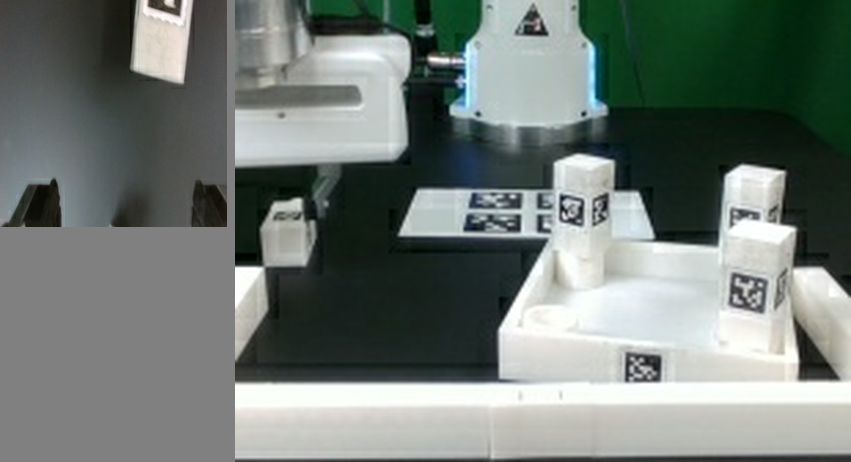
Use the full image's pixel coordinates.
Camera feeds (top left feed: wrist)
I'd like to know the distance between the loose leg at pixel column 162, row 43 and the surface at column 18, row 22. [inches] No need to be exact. 4 in
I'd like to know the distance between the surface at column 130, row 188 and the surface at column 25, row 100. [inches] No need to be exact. 4 in
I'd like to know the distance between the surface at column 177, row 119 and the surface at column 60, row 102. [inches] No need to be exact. 4 in
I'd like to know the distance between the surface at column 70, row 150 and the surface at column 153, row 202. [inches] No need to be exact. 3 in
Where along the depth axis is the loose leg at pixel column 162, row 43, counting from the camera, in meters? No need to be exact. Depth: 0.10 m.
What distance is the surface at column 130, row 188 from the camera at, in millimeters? It's 136 mm away.
